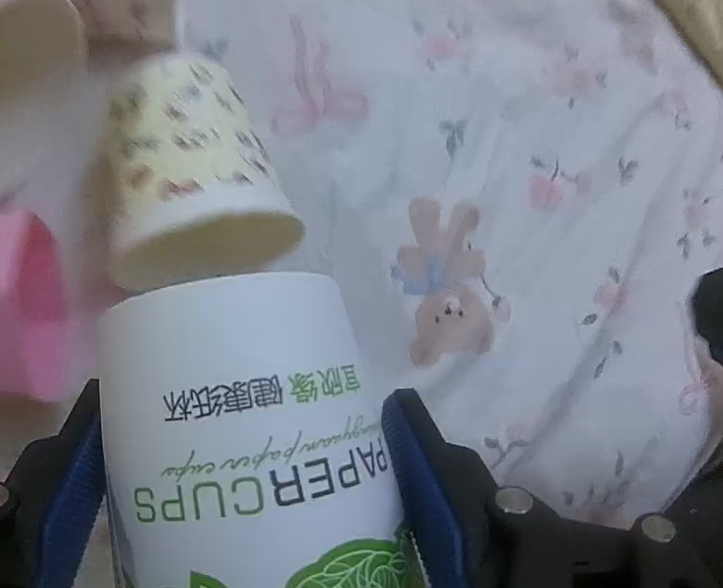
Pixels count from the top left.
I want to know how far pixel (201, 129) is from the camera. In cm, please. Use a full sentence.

Seen from the camera, pixel (201, 129) lies at a depth of 15.7 centimetres.

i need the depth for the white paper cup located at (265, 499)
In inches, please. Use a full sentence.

The camera sees the white paper cup located at (265, 499) at a depth of 3.0 inches.

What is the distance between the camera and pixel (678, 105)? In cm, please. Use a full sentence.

The estimated depth of pixel (678, 105) from the camera is 32.7 centimetres.

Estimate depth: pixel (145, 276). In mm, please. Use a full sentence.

Seen from the camera, pixel (145, 276) lies at a depth of 174 millimetres.

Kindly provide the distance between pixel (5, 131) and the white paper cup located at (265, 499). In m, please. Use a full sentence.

A straight line from pixel (5, 131) to the white paper cup located at (265, 499) would be 0.177 metres long.

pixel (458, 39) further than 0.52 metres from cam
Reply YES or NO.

NO

